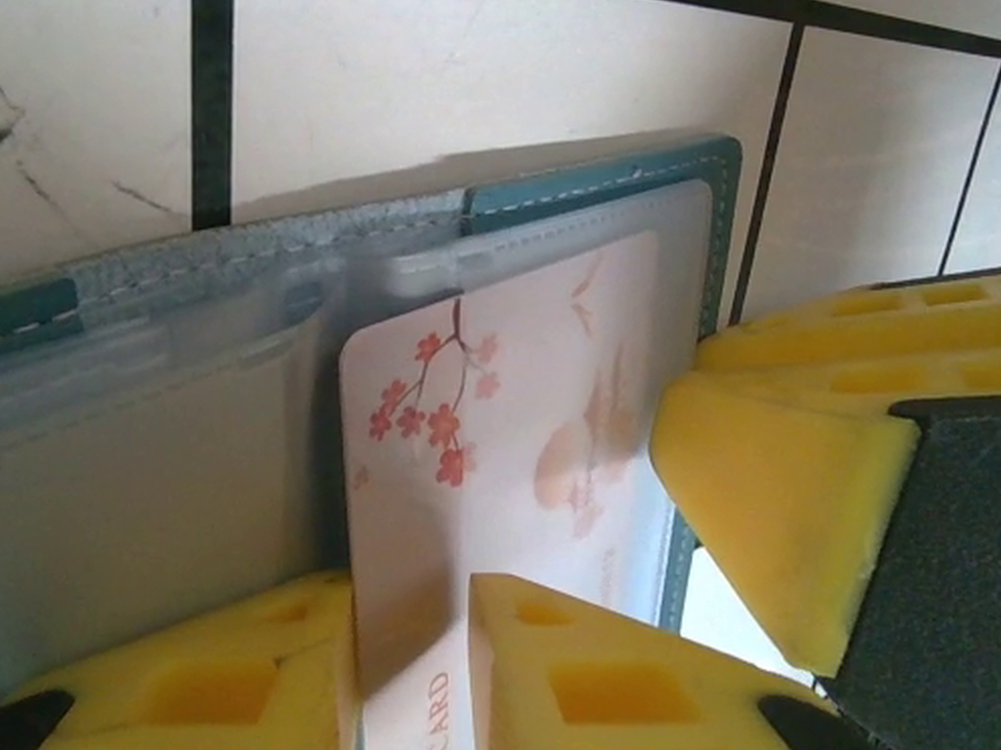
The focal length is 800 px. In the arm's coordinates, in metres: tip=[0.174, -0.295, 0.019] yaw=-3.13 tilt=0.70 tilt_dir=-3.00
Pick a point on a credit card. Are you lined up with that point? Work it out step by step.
Credit card: at (511, 398)
Where the gripper would land if lowered straight down: (415, 609)
Error right in the image ≈ 0.016 m
Error up in the image ≈ 0.022 m
Image right, in the arm's axes = (cos(yaw), sin(yaw)) = (cos(-3.13), sin(-3.13)) = (-1.000, -0.012)
Image up, in the arm's axes = (-sin(yaw), cos(yaw)) = (0.012, -1.000)
Move = error right · image right + error up · image up = 0.016 · (-1.000, -0.012) + 0.022 · (0.012, -1.000) = (-0.016, -0.022) m
New position = tip + move = (0.174, -0.295) + (-0.016, -0.022) = (0.158, -0.317) m
Distance to move = √((-0.016)² + (-0.022)²) = 0.027 m
Lined up (within 0.02 m)? 0.027 ≥ 0.02, so no
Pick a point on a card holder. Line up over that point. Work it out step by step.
Card holder: at (590, 192)
Where the gripper would land if lowered straight down: (415, 609)
Error right in the image ≈ 0.033 m
Error up in the image ≈ 0.044 m
Image right, in the arm's axes = (cos(yaw), sin(yaw)) = (cos(-3.13), sin(-3.13)) = (-1.000, -0.012)
Image up, in the arm's axes = (-sin(yaw), cos(yaw)) = (0.012, -1.000)
Move = error right · image right + error up · image up = 0.033 · (-1.000, -0.012) + 0.044 · (0.012, -1.000) = (-0.032, -0.044) m
New position = tip + move = (0.174, -0.295) + (-0.032, -0.044) = (0.142, -0.339) m
Distance to move = √((-0.032)² + (-0.044)²) = 0.054 m
Lined up before the move (within 0.02 m)? 0.054 ≥ 0.02, so no
